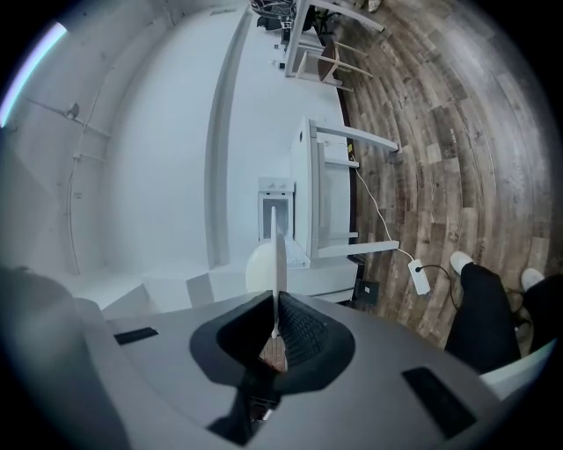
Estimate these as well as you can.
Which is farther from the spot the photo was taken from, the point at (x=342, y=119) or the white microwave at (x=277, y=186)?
the point at (x=342, y=119)
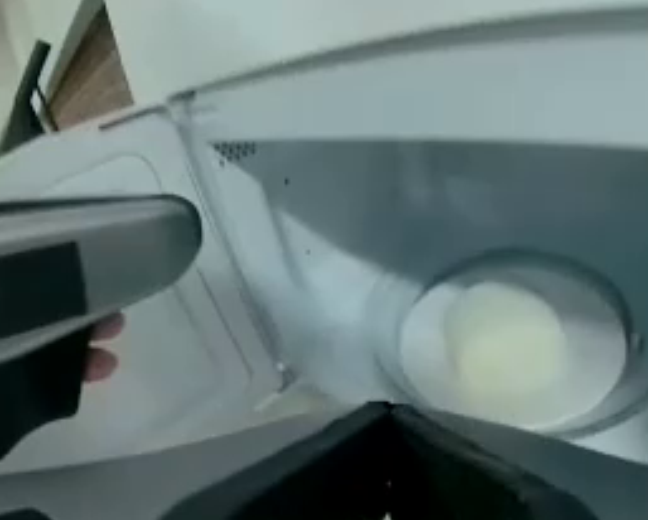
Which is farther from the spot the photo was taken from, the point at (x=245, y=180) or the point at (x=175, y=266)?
the point at (x=245, y=180)
